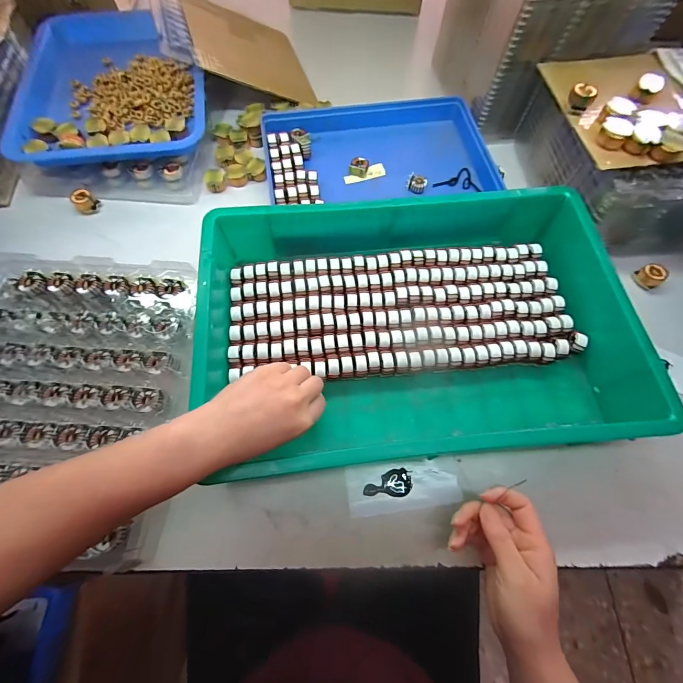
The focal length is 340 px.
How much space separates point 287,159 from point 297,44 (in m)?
0.425

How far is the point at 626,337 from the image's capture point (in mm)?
341

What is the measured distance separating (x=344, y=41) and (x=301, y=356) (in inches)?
28.75

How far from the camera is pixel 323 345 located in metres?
0.376

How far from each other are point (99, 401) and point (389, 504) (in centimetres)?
31.4

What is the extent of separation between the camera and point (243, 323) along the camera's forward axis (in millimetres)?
383

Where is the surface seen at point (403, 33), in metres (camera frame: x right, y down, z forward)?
(0.128, -0.643, 0.704)

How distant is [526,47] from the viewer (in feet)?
1.462

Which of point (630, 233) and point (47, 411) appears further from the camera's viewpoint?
point (630, 233)

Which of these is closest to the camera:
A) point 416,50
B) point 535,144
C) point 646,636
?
point 535,144

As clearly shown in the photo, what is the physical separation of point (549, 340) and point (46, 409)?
544mm

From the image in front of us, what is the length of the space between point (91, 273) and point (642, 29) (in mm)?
756

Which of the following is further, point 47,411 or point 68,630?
point 68,630

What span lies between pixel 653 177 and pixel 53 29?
36.40 inches

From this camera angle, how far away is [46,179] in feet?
1.629

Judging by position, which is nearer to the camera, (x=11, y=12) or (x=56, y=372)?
(x=56, y=372)

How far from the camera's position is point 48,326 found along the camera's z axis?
1.231 ft

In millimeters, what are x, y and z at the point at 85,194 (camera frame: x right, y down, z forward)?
(-361, -208, 476)

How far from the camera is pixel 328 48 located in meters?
0.715

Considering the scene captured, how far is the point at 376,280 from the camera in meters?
0.410

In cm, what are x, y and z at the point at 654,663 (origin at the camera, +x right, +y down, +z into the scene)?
(80.6, 82.9, 86.9)

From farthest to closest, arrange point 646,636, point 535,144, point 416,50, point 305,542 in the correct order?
point 646,636
point 416,50
point 535,144
point 305,542

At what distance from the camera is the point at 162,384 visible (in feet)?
1.157
